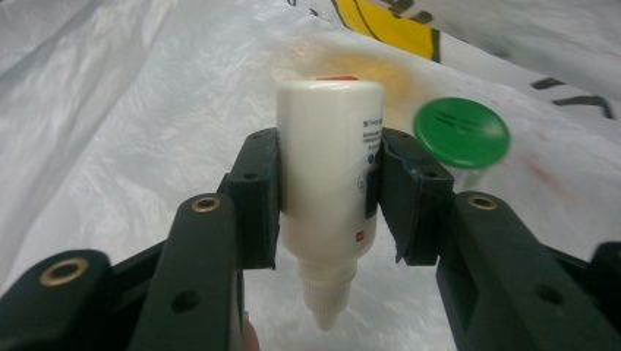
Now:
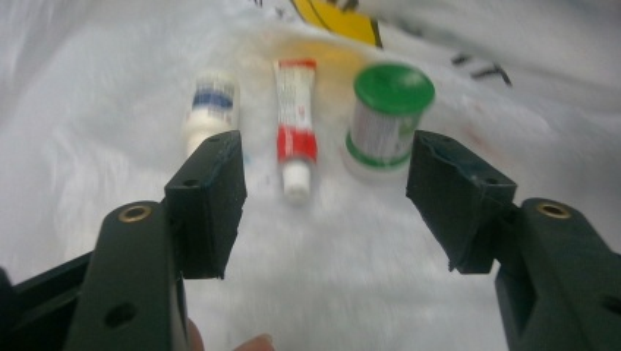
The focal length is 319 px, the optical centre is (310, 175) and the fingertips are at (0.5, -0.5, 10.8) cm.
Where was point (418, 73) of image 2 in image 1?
[489, 111]
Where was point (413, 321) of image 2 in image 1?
out of view
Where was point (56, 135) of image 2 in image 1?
[83, 170]
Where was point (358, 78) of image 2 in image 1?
[418, 113]
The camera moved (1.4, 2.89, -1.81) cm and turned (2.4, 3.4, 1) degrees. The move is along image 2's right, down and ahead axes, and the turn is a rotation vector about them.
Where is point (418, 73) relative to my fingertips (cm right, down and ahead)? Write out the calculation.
Same point in image 1: (489, 111)
Lens distortion: small
Corrected for the turn = (489, 111) rotated by (-2.4, -3.4, -1) degrees = (463, 124)
Shift in y = 124 − 73 = 51 px
Pixels from centre = 124 − 175 = -51 px
Depth = (focal length × move down − pixels from centre × move ahead) / shift = (319 × 2.89 − (-51) × (-1.81)) / 51 = (921.91 − 92.31) / 51 = 829.6 / 51 = 16.3 cm
Right of the camera = (x − centre x) × depth / focal length = (418 − 310) × 16.3 / 319 = 5.5 cm
Down from the camera = (y − centre y) × depth / focal length = (73 − 175) × 16.3 / 319 = -5.2 cm
From the fingertips = (right, down, depth) − fingertips = (5.5, -5.2, 16.3) − (0.5, -0.5, 10.8) = (5.0, -4.7, 5.5) cm
Between the fingers? no
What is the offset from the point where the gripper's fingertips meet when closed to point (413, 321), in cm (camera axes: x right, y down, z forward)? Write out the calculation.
Same point in image 1: out of view, so can't triangulate
Estimated depth ≈ 14.0 cm
Right of the camera = (x − centre x) × depth / focal length = (413 − 310) × 14.0 / 319 = 4.5 cm
Down from the camera = (y − centre y) × depth / focal length = (321 − 175) × 14.0 / 319 = 6.4 cm
From the fingertips = (right, down, depth) − fingertips = (4.5, 6.4, 14.0) − (0.5, -0.5, 10.8) = (4.0, 6.9, 3.2) cm
Between the fingers? no
